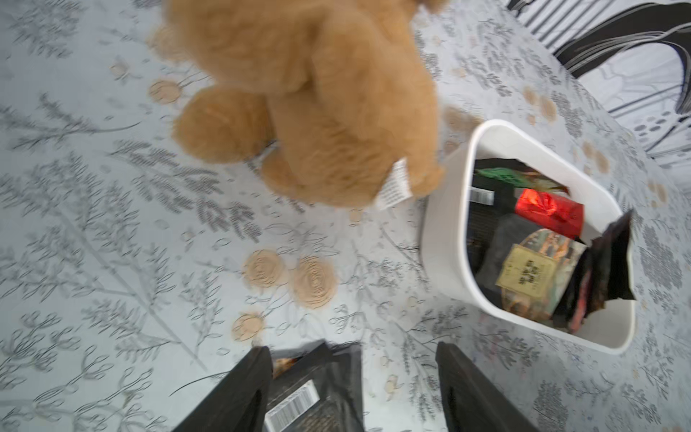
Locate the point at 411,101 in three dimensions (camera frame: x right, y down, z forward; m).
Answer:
(0.030, -0.052, 0.117)

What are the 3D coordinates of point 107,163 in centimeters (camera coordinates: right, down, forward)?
(-15.9, -3.4, 15.9)

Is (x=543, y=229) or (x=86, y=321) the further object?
(x=543, y=229)

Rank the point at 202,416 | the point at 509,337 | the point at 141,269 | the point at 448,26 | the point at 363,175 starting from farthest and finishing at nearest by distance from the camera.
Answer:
the point at 448,26
the point at 509,337
the point at 141,269
the point at 363,175
the point at 202,416

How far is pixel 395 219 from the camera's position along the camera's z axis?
23.7 cm

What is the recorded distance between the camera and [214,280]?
171 mm

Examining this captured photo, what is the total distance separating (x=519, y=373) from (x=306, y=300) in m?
0.252

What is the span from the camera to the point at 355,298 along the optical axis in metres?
0.208

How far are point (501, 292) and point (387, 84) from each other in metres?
0.200

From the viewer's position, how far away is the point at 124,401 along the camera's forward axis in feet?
0.471

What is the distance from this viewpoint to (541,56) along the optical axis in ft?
1.294

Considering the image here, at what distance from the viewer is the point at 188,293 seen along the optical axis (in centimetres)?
16.4

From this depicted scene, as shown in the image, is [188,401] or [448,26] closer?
[188,401]

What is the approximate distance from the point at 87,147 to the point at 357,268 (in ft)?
0.670

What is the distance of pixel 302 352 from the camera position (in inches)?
7.26

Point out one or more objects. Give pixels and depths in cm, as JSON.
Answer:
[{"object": "storage box", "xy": [445, 240], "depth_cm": 19.6}, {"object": "red tea bag", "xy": [548, 208], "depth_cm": 25.4}, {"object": "teddy bear", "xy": [317, 93], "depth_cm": 11.0}]

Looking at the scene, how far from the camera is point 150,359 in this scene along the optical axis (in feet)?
0.496

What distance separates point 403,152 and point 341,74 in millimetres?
50
